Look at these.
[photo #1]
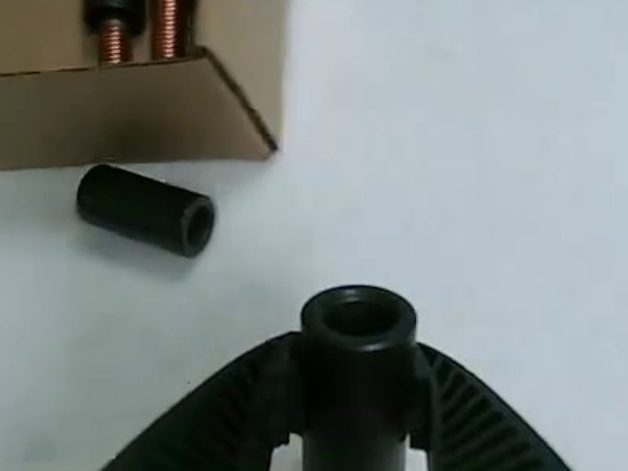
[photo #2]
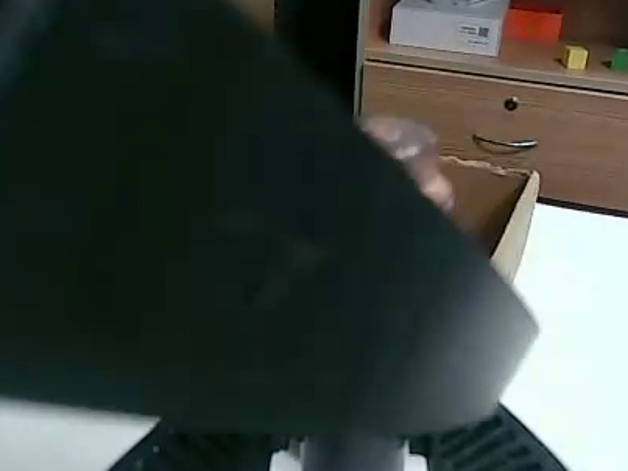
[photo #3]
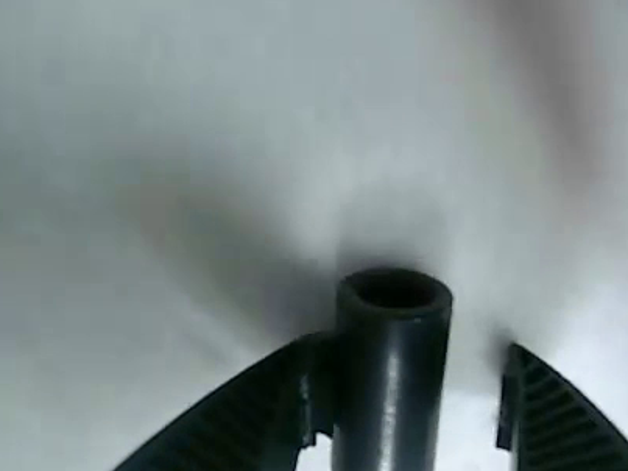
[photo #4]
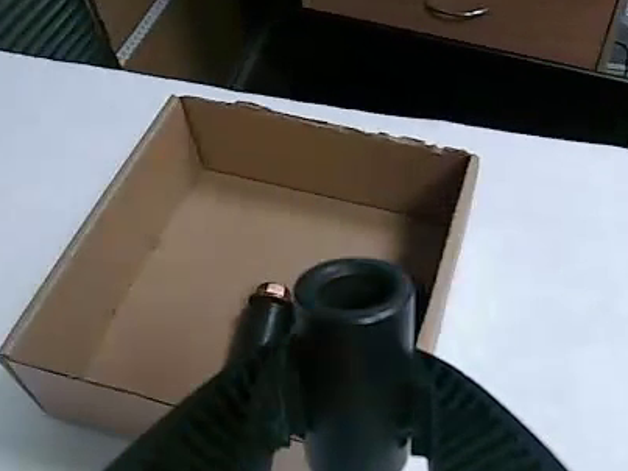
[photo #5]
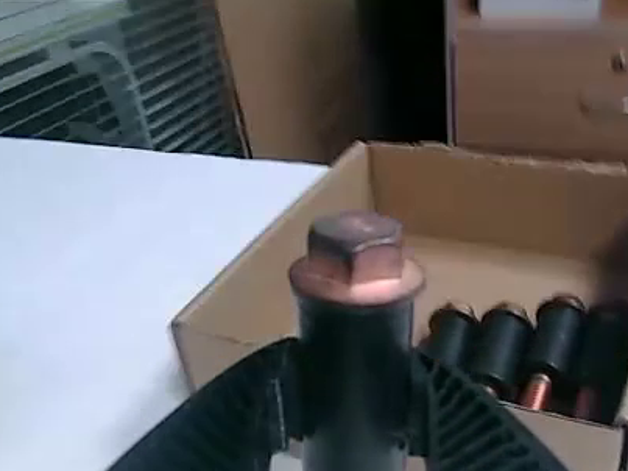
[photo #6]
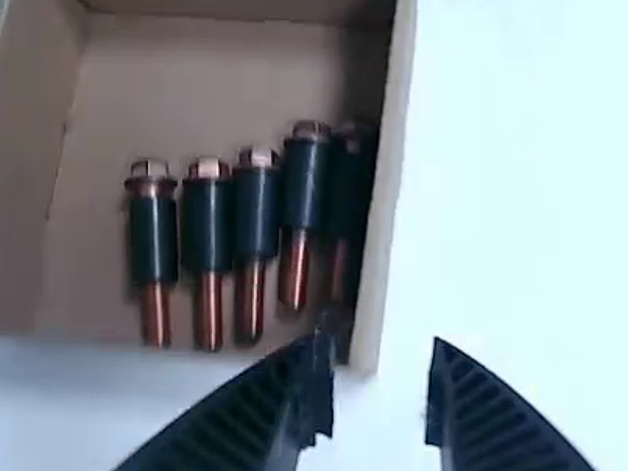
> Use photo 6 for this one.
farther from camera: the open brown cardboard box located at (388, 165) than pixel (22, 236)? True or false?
false
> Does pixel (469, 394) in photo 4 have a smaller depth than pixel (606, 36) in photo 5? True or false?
true
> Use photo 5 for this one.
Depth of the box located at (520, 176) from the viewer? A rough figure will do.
~332 mm
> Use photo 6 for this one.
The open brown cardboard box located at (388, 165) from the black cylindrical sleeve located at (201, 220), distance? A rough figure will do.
~79 mm
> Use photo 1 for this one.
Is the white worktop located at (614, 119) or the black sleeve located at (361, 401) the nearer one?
the black sleeve
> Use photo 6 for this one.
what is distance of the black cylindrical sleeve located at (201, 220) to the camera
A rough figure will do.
~279 mm
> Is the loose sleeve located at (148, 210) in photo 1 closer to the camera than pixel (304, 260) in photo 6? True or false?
true
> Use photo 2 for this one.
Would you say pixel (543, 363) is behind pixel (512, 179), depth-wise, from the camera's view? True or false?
false
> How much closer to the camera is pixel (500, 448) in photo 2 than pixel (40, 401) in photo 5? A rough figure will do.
183 mm
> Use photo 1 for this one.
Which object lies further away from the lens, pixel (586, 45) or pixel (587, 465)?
pixel (586, 45)
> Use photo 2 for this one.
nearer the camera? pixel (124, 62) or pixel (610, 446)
pixel (124, 62)
